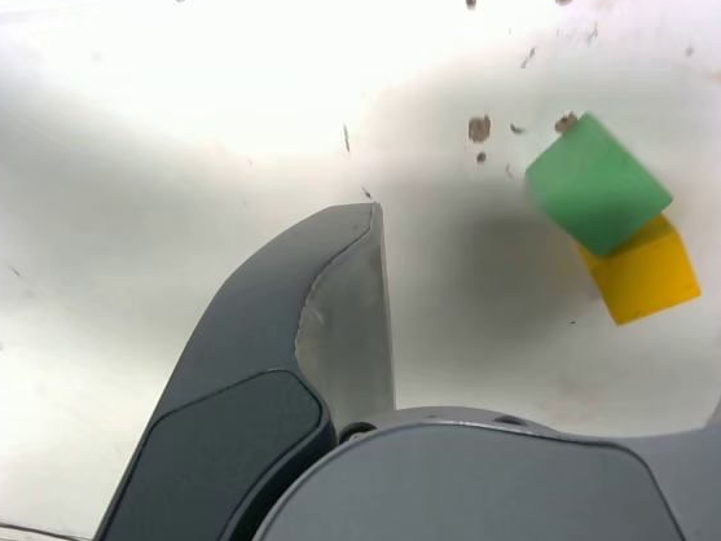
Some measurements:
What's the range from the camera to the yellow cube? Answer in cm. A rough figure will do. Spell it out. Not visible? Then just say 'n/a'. Twenty-four centimetres
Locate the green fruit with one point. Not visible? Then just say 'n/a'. n/a
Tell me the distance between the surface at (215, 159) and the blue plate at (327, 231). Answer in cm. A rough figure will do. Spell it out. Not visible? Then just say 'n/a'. n/a
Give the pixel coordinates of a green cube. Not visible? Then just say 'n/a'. (596, 184)
